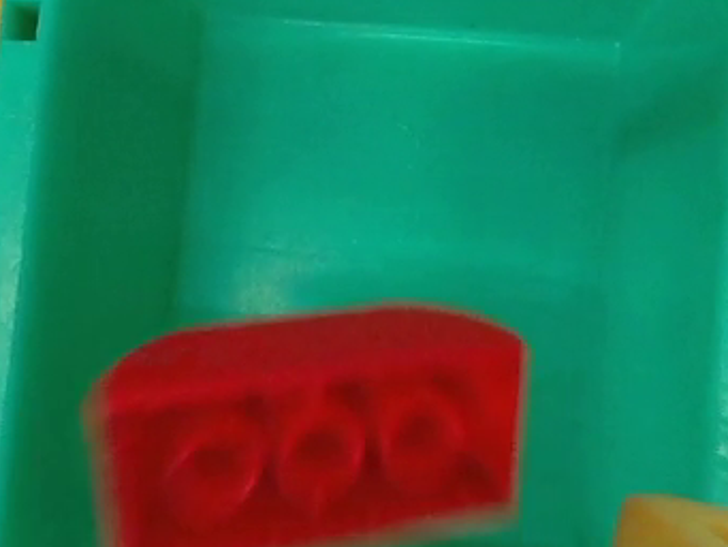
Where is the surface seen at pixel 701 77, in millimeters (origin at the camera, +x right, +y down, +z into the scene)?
(53, -31, 136)

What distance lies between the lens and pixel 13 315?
0.421 ft

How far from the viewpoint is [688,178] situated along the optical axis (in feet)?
0.455

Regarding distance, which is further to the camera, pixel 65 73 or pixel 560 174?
pixel 560 174

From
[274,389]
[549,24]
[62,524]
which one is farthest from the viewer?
[549,24]

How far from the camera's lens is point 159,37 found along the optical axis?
6.78 inches

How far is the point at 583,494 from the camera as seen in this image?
0.616ft

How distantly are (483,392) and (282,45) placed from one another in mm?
105

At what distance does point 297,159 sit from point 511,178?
1.96 inches

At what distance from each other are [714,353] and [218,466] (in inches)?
2.85

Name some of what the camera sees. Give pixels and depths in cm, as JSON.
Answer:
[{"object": "red lego", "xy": [312, 436], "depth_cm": 12.9}]

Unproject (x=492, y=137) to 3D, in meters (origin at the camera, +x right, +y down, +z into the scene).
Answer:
(0.029, -0.031, 0.196)

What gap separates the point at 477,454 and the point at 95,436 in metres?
0.075

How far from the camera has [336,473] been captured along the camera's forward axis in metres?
0.129

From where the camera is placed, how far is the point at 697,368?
12.7 centimetres

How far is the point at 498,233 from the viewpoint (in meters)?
0.197

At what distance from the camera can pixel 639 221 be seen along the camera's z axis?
16.7 cm
